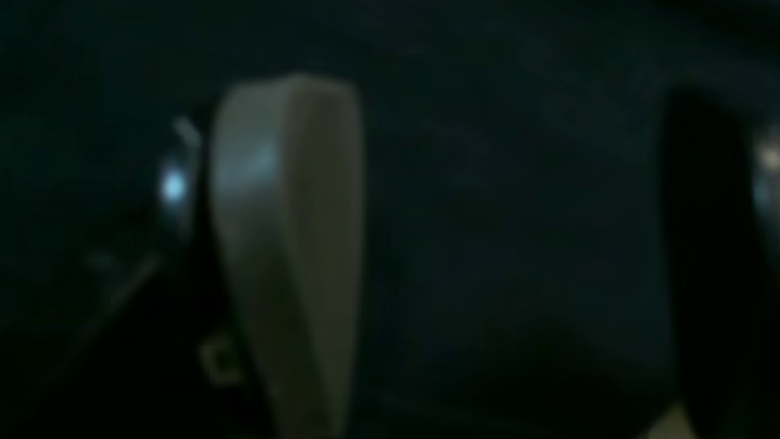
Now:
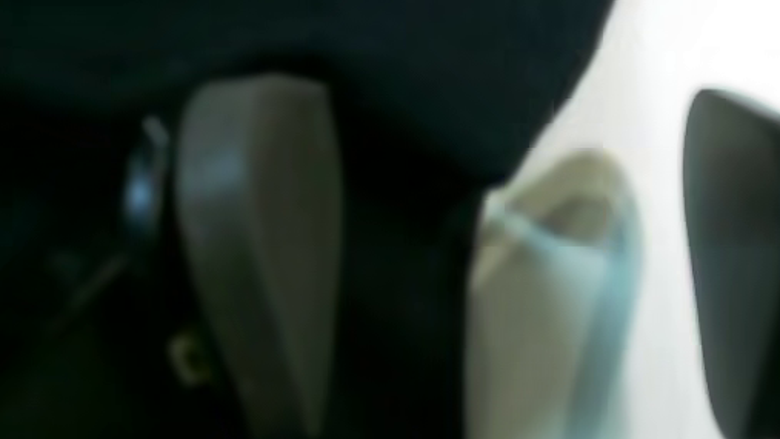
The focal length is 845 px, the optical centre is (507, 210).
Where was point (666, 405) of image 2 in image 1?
out of view
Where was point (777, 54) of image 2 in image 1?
out of view
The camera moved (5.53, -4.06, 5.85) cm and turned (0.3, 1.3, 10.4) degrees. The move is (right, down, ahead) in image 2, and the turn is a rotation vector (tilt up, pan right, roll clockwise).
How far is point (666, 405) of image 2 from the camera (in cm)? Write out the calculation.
Match in image 1: out of view, so can't triangulate
Estimated depth ≈ 11.8 cm
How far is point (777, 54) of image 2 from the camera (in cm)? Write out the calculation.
Match in image 1: out of view, so can't triangulate
Estimated depth ≈ 12.4 cm
